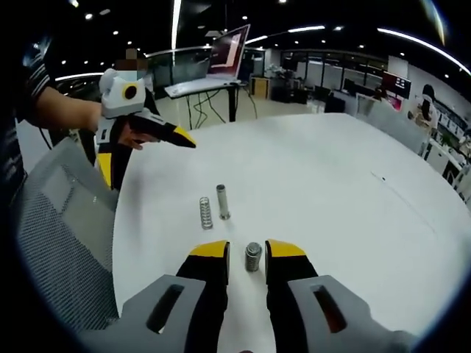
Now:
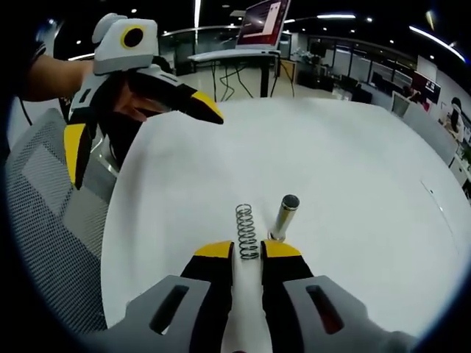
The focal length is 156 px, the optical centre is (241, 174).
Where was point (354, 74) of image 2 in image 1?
[326, 83]
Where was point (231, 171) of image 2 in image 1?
[200, 179]
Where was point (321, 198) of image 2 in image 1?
[259, 191]
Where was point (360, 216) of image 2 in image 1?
[291, 200]
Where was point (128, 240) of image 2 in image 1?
[136, 225]
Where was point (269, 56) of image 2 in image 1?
[231, 86]
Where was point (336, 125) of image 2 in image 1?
[287, 138]
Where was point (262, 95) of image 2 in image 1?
[231, 119]
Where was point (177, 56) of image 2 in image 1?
[156, 80]
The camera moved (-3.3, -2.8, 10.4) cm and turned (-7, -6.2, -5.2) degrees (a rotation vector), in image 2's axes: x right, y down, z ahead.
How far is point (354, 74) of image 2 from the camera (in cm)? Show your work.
In image 1: (326, 83)
Lens distortion: too large to triangulate
Depth: about 300.0 cm
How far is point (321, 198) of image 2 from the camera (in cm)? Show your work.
In image 1: (259, 191)
Lens distortion: too large to triangulate
Depth: about 16.3 cm
